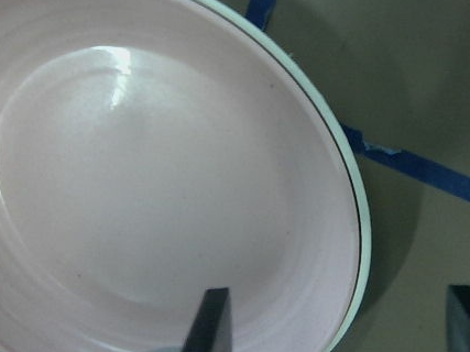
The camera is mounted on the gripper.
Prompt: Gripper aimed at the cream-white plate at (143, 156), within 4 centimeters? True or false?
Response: false

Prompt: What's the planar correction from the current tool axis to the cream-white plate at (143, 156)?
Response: left by 82 millimeters and up by 37 millimeters

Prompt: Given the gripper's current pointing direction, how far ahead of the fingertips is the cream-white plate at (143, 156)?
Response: 74 millimeters

